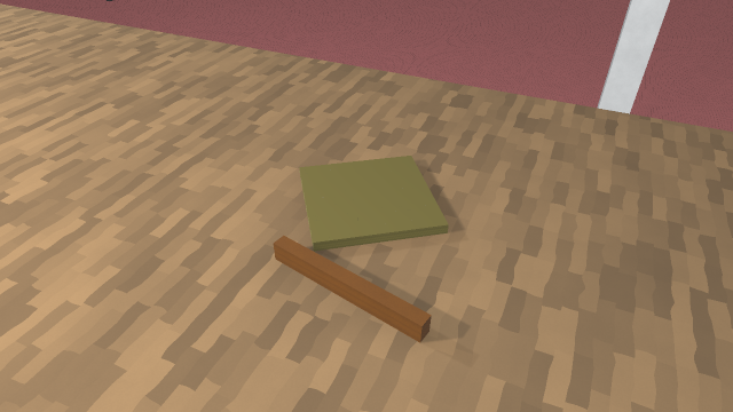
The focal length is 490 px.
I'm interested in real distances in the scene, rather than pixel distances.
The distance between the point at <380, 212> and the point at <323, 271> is 6.7cm.
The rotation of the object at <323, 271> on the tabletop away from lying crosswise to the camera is 37°.
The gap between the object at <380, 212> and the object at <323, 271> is 1.0cm.
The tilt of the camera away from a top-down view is 53°.
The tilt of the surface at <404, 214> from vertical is 90°.
